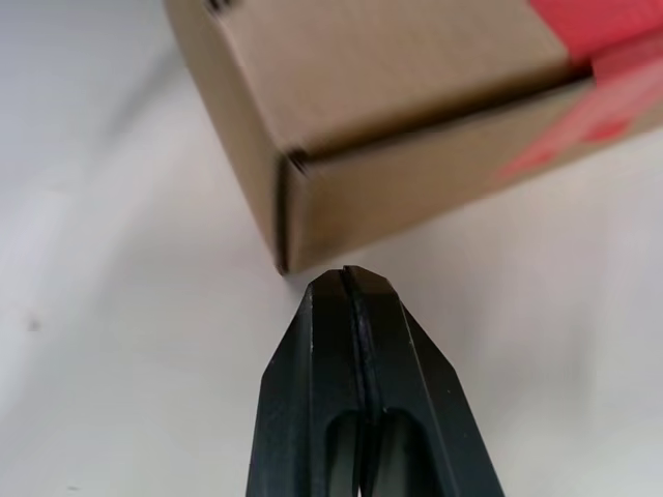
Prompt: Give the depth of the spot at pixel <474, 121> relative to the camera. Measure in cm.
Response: 7.0cm

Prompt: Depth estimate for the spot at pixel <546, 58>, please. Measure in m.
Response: 0.069m

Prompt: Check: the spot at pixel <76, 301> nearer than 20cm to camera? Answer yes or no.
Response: Yes

